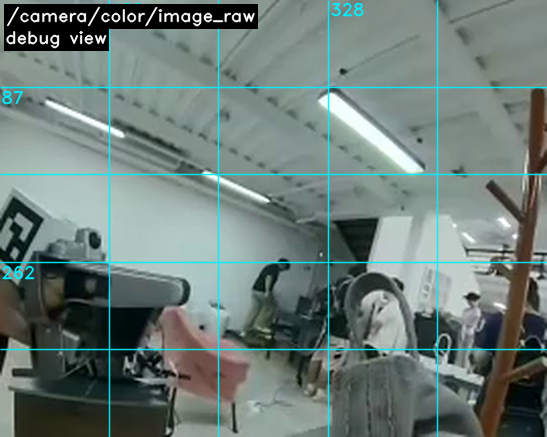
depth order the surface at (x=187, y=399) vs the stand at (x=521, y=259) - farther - The surface at (x=187, y=399).
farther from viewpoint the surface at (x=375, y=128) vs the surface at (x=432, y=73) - The surface at (x=375, y=128).
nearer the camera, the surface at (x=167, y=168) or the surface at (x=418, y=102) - The surface at (x=418, y=102).
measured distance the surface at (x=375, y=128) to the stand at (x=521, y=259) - 204 centimeters.
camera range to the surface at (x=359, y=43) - 199 centimeters.
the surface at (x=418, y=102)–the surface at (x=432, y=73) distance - 35 centimeters.
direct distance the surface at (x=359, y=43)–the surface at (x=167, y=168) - 386 centimeters.
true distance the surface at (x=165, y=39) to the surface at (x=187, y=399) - 317 centimeters.
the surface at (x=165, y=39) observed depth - 270 centimeters.
